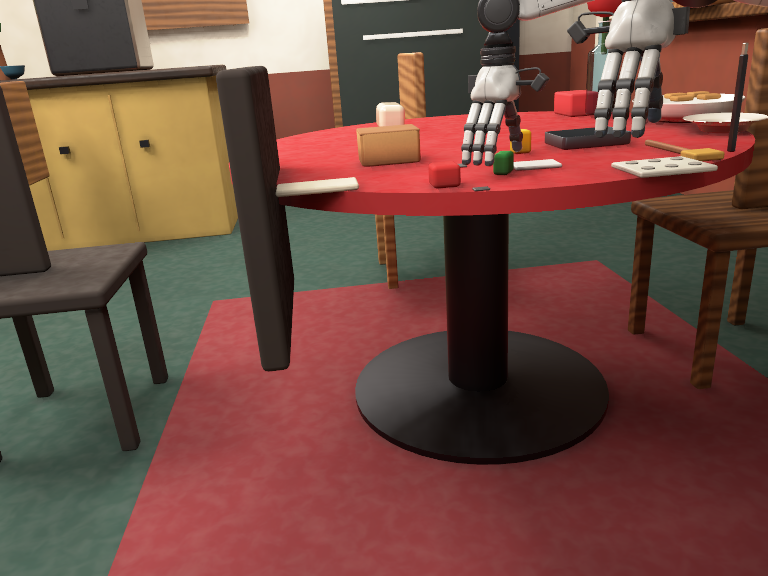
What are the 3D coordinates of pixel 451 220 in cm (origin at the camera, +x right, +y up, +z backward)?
(18.2, 18.2, -163.4)

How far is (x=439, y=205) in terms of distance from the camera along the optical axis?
1.039 meters

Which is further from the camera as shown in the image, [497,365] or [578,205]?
[497,365]

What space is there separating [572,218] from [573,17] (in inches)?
104.57

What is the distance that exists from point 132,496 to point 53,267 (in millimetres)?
694

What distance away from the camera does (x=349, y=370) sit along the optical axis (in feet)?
6.673

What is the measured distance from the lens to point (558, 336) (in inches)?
85.17

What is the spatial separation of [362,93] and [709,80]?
237.6 centimetres

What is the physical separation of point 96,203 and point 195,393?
7.208 ft

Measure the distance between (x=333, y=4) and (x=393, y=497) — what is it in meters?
3.972

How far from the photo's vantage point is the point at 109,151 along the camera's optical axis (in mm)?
3554

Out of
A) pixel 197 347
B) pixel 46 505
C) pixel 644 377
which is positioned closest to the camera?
pixel 46 505

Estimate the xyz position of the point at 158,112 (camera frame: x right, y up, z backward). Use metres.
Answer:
(-1.305, 1.016, -3.511)

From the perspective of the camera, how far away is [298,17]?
16.682ft

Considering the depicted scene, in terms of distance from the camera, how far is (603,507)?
1362 mm

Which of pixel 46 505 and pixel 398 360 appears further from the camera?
pixel 398 360

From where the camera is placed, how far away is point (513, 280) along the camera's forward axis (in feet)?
8.875

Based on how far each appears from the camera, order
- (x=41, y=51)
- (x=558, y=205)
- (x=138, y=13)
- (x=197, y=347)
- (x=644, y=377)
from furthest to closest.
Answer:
1. (x=41, y=51)
2. (x=138, y=13)
3. (x=197, y=347)
4. (x=644, y=377)
5. (x=558, y=205)

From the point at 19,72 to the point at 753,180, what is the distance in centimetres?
362.9

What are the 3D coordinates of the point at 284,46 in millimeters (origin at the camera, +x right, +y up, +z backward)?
(-845, 2051, -5150)

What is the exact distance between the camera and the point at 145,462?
1.658 meters

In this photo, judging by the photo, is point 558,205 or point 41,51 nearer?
point 558,205

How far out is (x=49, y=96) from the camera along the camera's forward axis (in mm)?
3414
